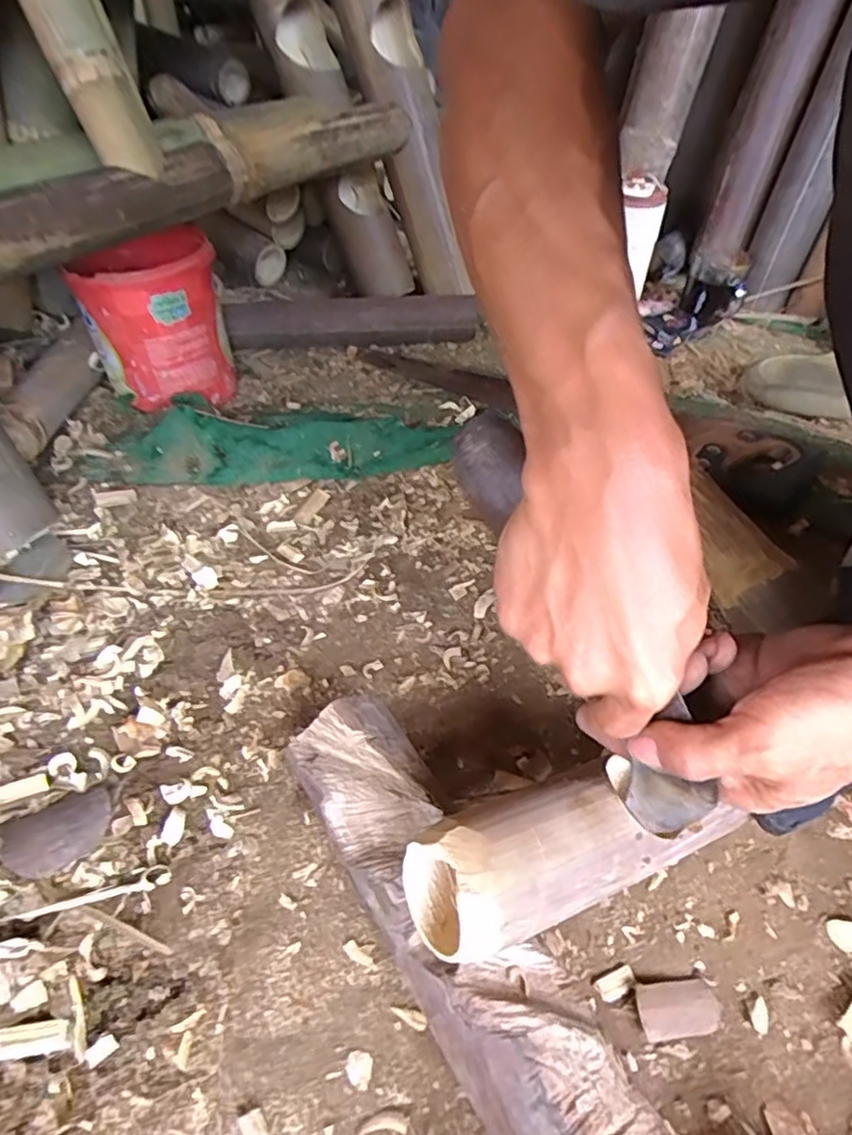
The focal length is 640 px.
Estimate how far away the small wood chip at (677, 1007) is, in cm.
34.5
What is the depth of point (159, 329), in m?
0.604
